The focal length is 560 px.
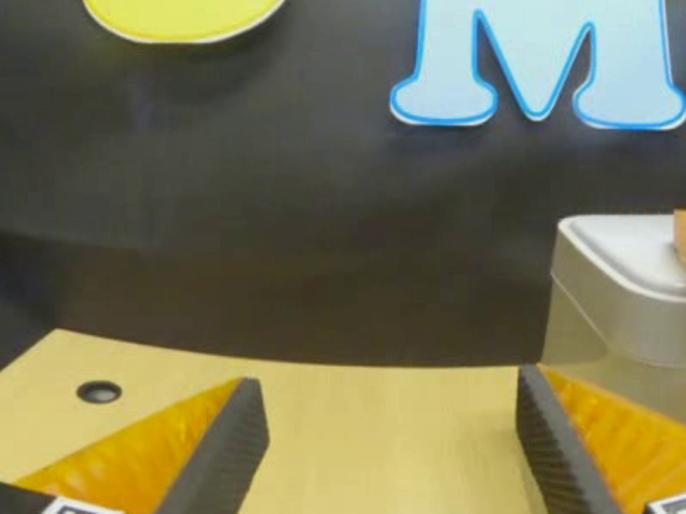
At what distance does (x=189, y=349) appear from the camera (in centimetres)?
79.3

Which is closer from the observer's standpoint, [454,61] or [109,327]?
[454,61]

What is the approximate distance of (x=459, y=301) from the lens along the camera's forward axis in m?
0.749

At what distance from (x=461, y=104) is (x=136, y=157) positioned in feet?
1.407

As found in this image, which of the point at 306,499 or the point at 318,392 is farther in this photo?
the point at 318,392

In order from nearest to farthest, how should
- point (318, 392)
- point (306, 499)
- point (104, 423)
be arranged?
point (306, 499) < point (104, 423) < point (318, 392)

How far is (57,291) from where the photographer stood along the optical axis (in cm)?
76.5

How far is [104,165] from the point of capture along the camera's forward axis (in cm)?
68.5

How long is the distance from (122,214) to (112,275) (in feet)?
0.361

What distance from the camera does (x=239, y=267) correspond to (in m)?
0.734

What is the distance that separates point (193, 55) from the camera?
2.058 feet

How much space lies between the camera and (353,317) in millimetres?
761

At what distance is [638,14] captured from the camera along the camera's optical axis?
0.586m

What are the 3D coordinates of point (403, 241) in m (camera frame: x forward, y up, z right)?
(0.715, 0.022, 0.078)

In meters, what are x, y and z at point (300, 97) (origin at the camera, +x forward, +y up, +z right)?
(0.646, 0.221, -0.055)

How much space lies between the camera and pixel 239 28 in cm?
61.9

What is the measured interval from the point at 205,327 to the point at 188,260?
11.8 centimetres

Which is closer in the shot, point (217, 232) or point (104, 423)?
point (104, 423)

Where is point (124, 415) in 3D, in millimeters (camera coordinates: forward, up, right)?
(605, -227, -259)

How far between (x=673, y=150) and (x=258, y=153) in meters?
0.572

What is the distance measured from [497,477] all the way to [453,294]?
0.302m

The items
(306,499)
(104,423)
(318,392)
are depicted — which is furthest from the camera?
(318,392)

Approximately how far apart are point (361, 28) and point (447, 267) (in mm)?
370
